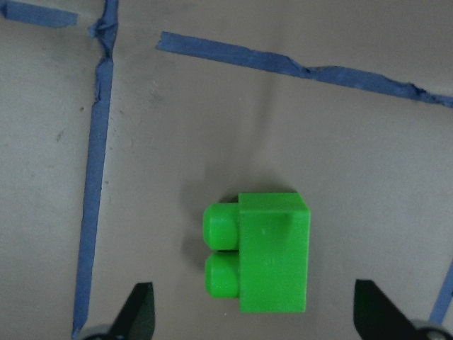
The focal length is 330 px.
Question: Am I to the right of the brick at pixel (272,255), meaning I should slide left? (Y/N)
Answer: N

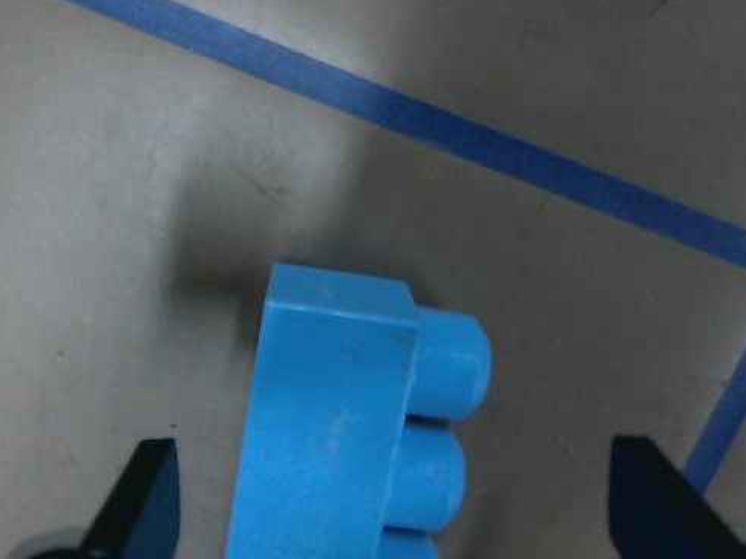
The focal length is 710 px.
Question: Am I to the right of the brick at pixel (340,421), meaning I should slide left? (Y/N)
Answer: Y

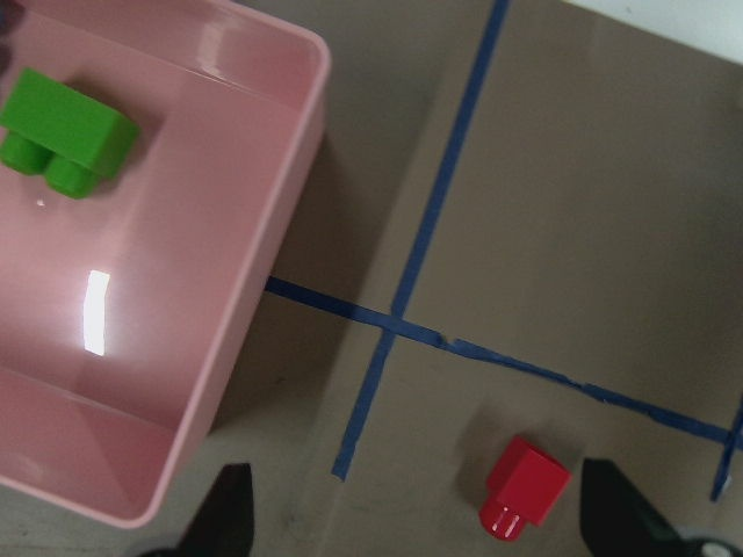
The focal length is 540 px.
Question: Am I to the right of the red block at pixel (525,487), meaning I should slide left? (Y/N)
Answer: N

